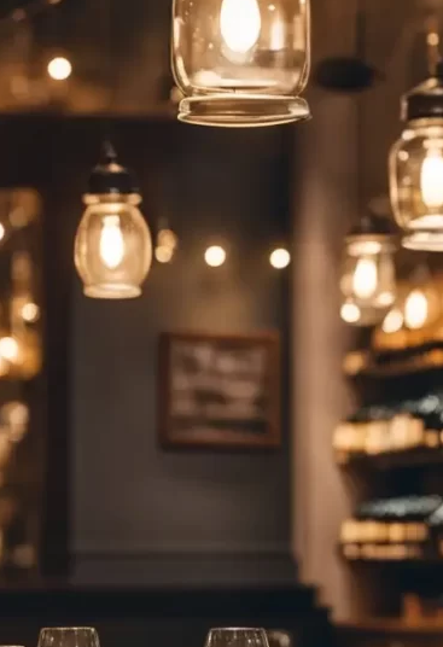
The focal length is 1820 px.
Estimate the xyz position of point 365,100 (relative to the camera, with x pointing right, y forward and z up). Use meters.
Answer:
(0.61, 7.78, 0.94)

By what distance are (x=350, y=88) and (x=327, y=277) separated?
1.89 meters

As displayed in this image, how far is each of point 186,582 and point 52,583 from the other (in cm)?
59

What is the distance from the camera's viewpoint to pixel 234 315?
7851mm

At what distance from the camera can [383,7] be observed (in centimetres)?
759

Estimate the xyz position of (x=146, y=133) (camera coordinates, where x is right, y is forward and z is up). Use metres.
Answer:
(-0.32, 7.83, 0.81)

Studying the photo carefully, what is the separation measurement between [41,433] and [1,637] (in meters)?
0.99

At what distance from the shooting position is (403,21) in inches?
293

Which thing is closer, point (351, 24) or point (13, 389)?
point (351, 24)

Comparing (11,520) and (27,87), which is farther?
(11,520)

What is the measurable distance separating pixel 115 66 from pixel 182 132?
1.53 feet

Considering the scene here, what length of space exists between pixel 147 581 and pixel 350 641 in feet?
2.84

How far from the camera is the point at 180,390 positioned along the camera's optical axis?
768cm

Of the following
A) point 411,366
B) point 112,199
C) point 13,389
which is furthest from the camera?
point 13,389

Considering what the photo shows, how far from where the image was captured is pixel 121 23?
8135 mm

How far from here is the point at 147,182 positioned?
7.83m

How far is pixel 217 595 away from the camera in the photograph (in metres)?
7.45

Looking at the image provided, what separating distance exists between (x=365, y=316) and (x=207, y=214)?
8.46 ft

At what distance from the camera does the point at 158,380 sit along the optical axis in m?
7.67

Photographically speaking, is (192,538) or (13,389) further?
(13,389)

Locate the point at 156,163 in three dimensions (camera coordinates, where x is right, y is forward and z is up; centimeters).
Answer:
(-28, 784, 69)

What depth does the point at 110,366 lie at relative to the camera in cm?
763

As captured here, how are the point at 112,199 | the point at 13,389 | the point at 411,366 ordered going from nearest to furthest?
the point at 112,199 < the point at 411,366 < the point at 13,389
